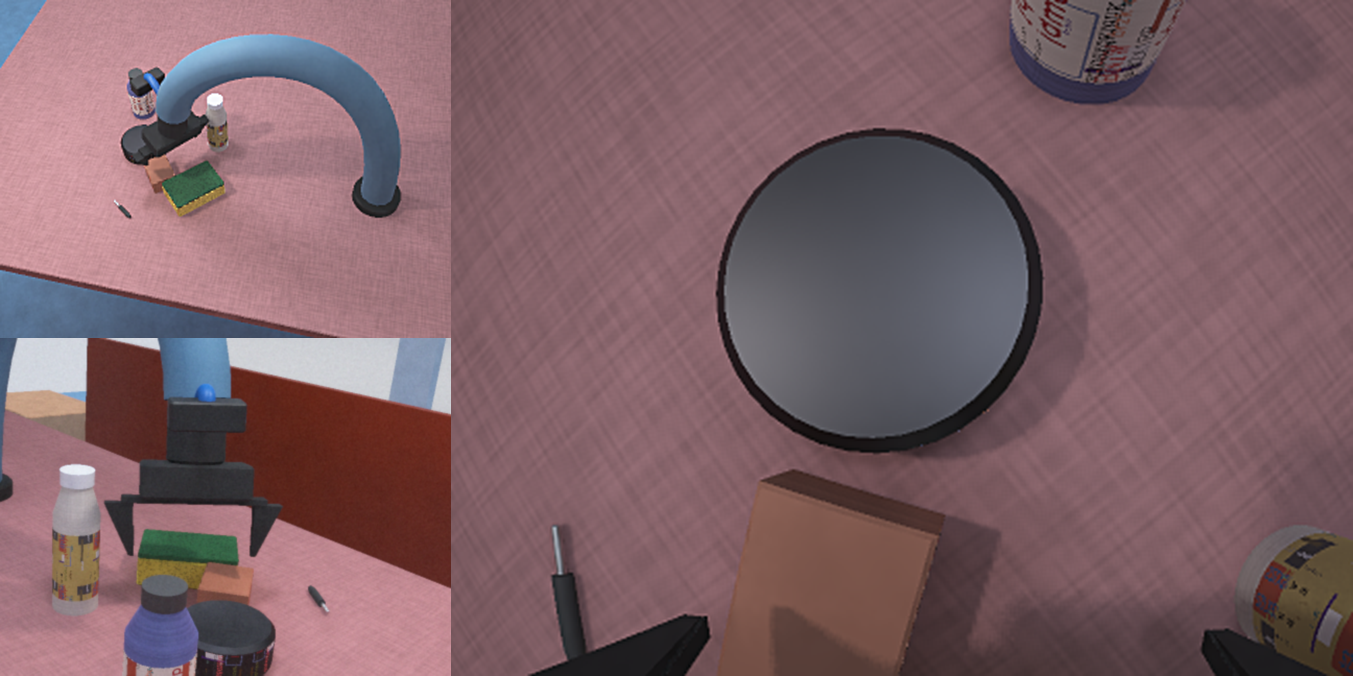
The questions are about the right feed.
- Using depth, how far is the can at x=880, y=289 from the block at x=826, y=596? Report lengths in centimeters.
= 7.7
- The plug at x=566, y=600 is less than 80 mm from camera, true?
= no
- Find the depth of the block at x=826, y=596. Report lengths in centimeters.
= 15.2
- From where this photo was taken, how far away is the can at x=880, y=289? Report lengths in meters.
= 0.158
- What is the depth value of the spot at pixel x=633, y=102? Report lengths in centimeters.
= 21.3
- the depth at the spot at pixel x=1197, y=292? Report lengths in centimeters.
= 18.2
